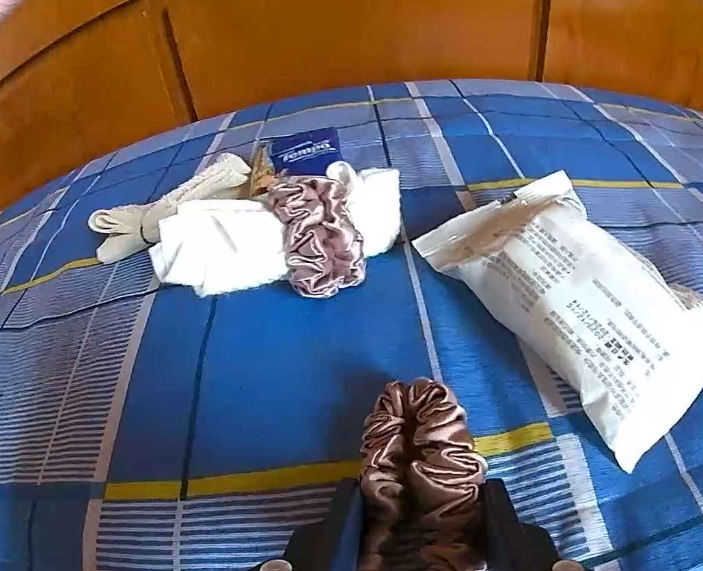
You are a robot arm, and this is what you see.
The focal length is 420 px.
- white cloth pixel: (223,244)
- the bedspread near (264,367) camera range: 16.1 cm
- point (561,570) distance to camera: 5.7 cm
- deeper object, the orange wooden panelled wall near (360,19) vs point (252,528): the orange wooden panelled wall near (360,19)
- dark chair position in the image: not found
